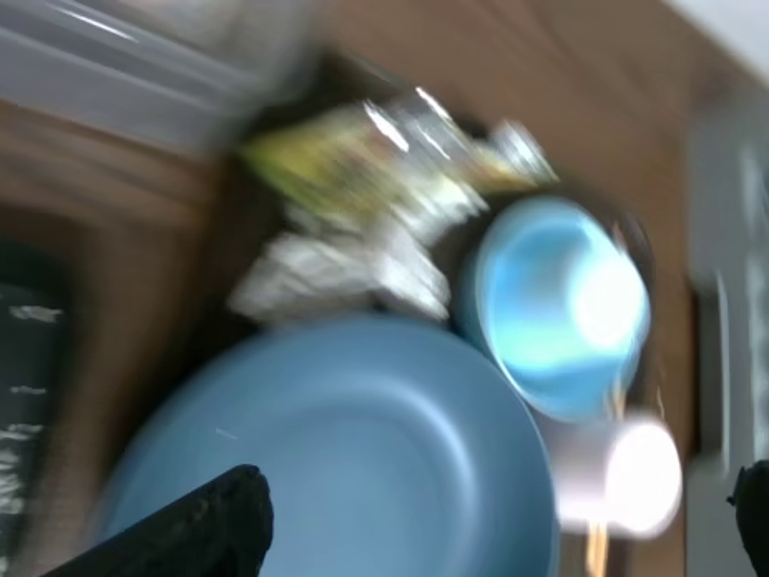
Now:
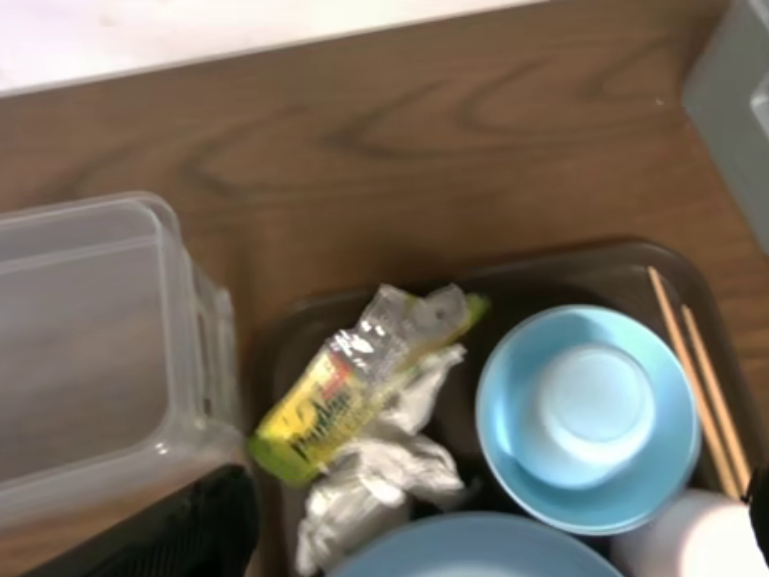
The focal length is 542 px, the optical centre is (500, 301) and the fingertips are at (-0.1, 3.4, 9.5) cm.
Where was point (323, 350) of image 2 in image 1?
[352, 109]
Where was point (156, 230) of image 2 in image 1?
out of view
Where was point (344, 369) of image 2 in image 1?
[378, 150]
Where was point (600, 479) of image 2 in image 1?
[546, 371]
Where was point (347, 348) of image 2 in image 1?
[382, 129]
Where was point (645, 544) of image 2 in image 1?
[566, 443]
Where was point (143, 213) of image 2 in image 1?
out of view
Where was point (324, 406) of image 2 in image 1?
[347, 170]
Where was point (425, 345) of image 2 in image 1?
[455, 177]
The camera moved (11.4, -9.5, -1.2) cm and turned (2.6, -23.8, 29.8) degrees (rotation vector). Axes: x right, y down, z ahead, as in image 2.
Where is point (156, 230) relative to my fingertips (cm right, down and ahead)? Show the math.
In image 1: out of view, so can't triangulate
Depth ≈ 26.0 cm
Right of the camera ≈ -16.7 cm
Down from the camera ≈ -3.4 cm
From the fingertips = (right, down, depth) - fingertips = (-16.7, -3.4, 26.0) - (-0.1, 3.4, 9.5) = (-16.6, -6.8, 16.5) cm
Between the fingers? no
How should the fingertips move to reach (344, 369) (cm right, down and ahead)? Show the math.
In image 1: (378, 150)
Lens distortion: small
Without the rotation = (378, 150) rotated by (-2.6, 23.8, -29.8) degrees = (546, 200)
Disparity in x = 546 - 344 = 202 px
Pixels from centre = 546 - 500 = 46 px
Depth = (focal length · move right - pixels from centre · move ahead) / disparity = (542 · 11.4 - 46 · (-1.2)) / 202 = (6178.8 - (-55.2)) / 202 = 6234 / 202 = 30.9 cm
Right of the camera = (x - centre x) · depth / focal length = (344 - 500) · 30.9 / 542 = -8.9 cm
Down from the camera = (y - centre y) · depth / focal length = (369 - 301) · 30.9 / 542 = 3.9 cm
From the fingertips = (right, down, depth) - fingertips = (-8.9, 3.9, 30.9) - (-0.1, 3.4, 9.5) = (-8.8, 0.5, 21.4) cm
Between the fingers? no
